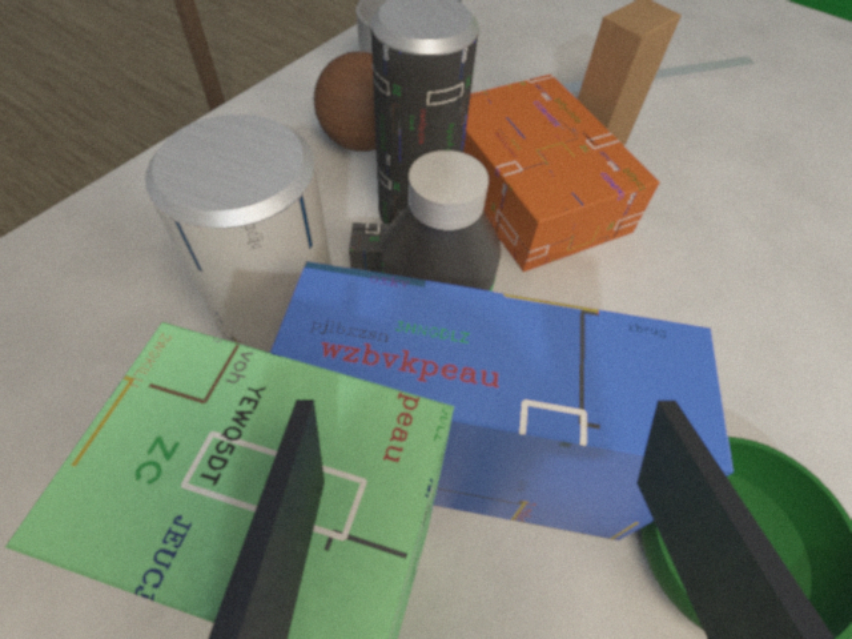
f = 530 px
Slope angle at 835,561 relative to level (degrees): 81°
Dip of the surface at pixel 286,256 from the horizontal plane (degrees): 90°
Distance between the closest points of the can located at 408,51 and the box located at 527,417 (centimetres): 11.1 cm
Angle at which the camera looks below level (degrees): 56°
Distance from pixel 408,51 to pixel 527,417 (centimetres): 17.7 cm
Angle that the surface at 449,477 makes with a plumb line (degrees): 0°
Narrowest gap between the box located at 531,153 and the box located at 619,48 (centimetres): 0.5 cm
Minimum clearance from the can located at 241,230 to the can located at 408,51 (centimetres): 6.3 cm
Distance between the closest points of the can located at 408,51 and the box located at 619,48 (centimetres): 11.1 cm
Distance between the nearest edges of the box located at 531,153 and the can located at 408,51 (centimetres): 1.4 cm
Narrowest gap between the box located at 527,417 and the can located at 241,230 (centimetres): 1.6 cm
